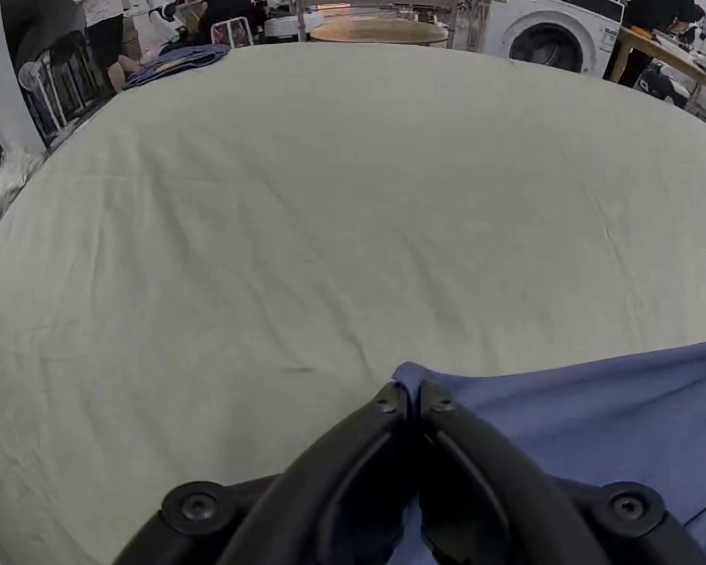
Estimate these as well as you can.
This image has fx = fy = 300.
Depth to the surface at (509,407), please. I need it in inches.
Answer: Roughly 5.6 in.
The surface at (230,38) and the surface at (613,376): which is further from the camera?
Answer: The surface at (230,38), it's more distant.
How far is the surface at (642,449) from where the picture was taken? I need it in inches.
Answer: The depth is 4.3 in.
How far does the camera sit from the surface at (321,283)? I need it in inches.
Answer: Depth: 8.7 in.
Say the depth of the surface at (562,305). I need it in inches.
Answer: I'd estimate 7.8 in.
